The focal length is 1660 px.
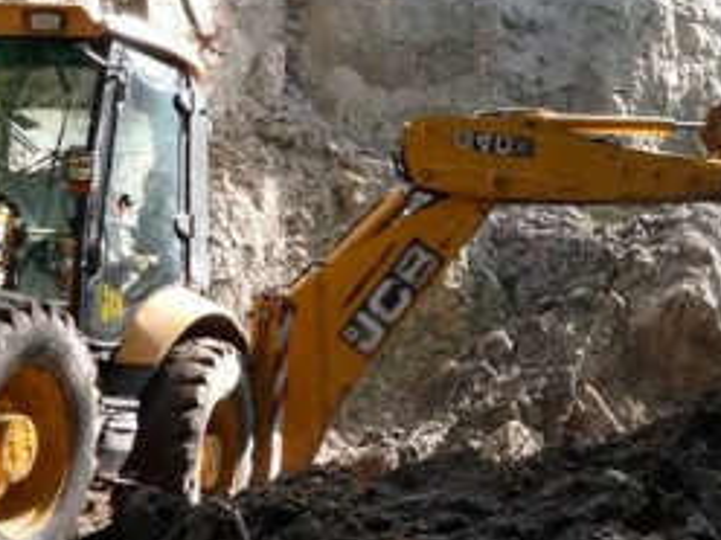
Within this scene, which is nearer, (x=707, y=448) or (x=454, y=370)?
(x=707, y=448)

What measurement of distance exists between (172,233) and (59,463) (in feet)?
5.98

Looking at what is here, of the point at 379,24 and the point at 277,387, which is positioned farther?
the point at 379,24

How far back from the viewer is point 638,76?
17229 mm

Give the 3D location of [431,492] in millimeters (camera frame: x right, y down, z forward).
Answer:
(272, 830, 6263)

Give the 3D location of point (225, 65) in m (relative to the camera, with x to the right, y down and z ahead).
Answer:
(-1.23, -1.91, 15.66)

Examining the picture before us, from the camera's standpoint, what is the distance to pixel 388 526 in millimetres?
5769

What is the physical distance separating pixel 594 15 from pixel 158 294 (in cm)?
1030

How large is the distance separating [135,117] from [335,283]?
1.65 metres

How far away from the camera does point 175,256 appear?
8451mm

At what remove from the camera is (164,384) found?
794 centimetres

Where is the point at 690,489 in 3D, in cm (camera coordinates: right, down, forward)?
(115, 77, 571)

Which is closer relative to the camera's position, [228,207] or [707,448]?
[707,448]

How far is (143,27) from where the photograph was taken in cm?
813

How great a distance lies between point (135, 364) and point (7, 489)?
117 centimetres

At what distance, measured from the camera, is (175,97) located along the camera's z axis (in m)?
8.30

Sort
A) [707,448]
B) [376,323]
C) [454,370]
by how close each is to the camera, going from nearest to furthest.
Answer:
[707,448]
[376,323]
[454,370]

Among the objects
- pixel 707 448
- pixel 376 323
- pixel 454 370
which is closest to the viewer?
pixel 707 448

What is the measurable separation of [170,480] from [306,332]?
5.05ft

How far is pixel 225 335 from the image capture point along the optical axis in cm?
851

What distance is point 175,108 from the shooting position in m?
8.31

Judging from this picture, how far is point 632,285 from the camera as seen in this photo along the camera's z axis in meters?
14.8

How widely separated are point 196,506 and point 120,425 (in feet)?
4.47
